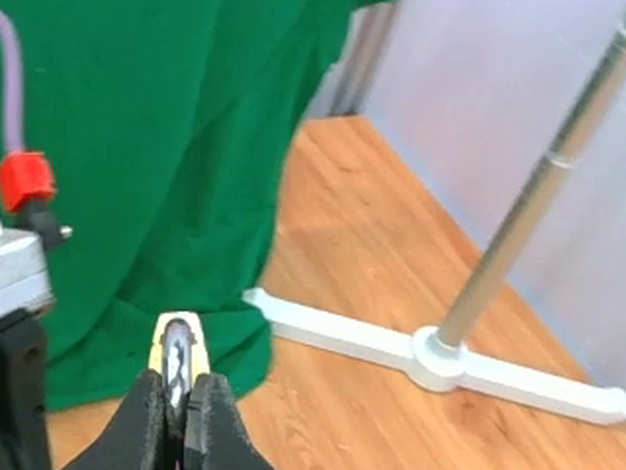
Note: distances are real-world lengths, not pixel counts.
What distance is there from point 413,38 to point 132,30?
541 millimetres

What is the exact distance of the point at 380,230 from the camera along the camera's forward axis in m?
0.93

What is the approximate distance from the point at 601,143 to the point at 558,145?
0.764 feet

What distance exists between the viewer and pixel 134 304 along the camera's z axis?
0.69 meters

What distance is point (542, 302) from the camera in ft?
2.95

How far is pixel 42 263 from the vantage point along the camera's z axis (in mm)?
303

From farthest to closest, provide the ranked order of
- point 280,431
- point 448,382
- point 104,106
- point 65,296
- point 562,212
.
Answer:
point 562,212 → point 448,382 → point 280,431 → point 65,296 → point 104,106

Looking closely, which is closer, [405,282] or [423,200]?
[405,282]

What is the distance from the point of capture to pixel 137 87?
1.841ft

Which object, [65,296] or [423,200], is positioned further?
[423,200]

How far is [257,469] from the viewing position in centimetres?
9.6

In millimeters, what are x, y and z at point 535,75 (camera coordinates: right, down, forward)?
(218, -157, 876)

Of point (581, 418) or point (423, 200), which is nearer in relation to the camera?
point (581, 418)

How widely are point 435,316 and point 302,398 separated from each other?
7.56 inches

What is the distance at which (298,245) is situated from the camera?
0.87 m

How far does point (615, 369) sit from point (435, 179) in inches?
11.76

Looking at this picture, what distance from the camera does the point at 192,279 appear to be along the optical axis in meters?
0.73

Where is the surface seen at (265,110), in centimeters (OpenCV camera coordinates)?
(-4.2, -10.5, 72.2)

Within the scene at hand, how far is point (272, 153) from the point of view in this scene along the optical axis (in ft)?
2.49

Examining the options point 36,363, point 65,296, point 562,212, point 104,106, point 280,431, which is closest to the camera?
point 36,363

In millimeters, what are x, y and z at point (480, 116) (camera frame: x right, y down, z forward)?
(177, -126, 941)

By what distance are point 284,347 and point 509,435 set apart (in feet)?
0.71

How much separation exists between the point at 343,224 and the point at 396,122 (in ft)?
0.65
